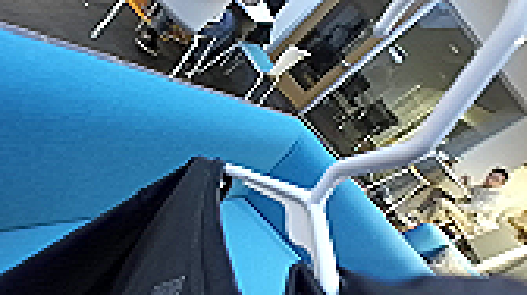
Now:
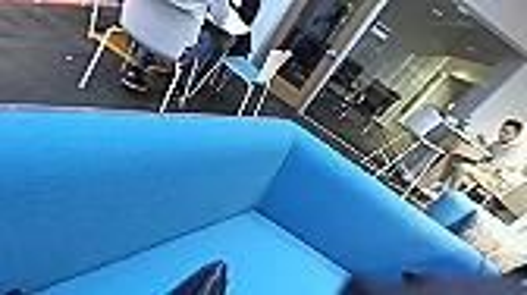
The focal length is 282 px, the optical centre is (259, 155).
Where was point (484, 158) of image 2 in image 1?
[464, 198]
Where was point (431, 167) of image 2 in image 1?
[412, 196]
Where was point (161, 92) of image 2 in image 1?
[172, 61]
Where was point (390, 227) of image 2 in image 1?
[369, 242]
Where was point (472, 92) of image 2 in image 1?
[467, 133]
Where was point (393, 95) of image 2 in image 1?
[393, 118]
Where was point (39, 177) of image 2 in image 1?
[55, 115]
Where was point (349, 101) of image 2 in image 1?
[349, 115]
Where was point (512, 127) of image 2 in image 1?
[500, 175]
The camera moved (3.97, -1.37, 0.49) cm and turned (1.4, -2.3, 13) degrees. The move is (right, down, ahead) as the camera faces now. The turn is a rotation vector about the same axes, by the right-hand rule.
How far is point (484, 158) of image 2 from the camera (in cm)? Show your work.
Match in image 1: (464, 198)
Lens distortion: small
With the camera's turn undone = (464, 198) rotated by (-1.4, 2.3, -13) degrees = (488, 156)
Parallax in x = 488 − 484 = 4 px, too small to triangulate
Depth by eye ≈ 293.7 cm
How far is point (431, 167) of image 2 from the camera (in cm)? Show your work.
Match in image 1: (412, 196)
Lens distortion: small
With the camera's turn undone = (412, 196) rotated by (-1.4, 2.3, -13) degrees = (434, 166)
Parallax in x = 434 − 431 = 3 px, too small to triangulate
Depth by eye ≈ 322.2 cm
